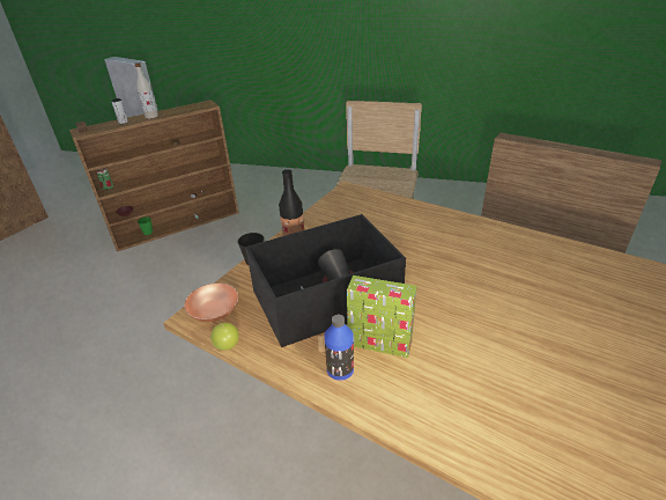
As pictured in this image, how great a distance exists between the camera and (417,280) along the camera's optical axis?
1454mm

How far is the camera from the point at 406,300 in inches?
42.95

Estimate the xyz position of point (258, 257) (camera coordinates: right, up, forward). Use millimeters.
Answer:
(-221, -22, 1373)

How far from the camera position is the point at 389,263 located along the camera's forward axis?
4.112ft

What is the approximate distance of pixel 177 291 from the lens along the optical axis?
2657 mm

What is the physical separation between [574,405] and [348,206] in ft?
3.462

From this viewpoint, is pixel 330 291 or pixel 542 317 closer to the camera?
pixel 330 291

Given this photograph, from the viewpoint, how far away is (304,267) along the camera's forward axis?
147.0 cm

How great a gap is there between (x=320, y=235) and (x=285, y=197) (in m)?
0.171

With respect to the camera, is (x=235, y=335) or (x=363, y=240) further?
(x=363, y=240)

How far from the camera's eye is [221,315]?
1298 mm

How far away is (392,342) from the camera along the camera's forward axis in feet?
3.887

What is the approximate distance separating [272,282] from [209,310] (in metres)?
0.206

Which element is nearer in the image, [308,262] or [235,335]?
[235,335]

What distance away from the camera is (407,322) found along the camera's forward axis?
113.0 centimetres

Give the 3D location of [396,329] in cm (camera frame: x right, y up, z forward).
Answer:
(15.7, -19.7, 115.5)

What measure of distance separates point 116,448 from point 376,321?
1.366 metres
